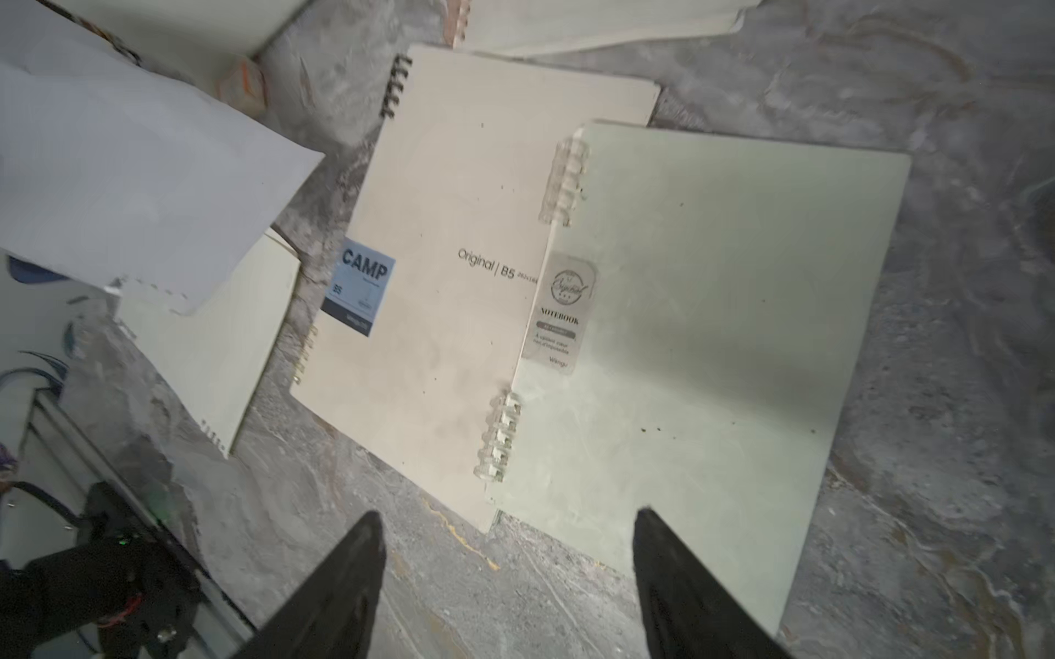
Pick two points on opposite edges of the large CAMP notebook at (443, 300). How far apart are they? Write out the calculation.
Actual span ≈ 27.0 cm
Edge pixels: (382, 459), (534, 66)
Span in the image = √((534 − 382)² + (459 − 66)²) = 421 px
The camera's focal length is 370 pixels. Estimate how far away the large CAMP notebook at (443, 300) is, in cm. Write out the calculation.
Depth = focal length × actual span / span in the image = 370 × 27.0 / 421 = 23.7 cm
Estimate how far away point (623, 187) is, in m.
0.214
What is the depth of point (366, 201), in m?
0.286
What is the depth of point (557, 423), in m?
0.216
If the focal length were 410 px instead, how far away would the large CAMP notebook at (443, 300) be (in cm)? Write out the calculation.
Depth = focal length × actual span / span in the image = 410 × 27.0 / 421 = 26.3 cm
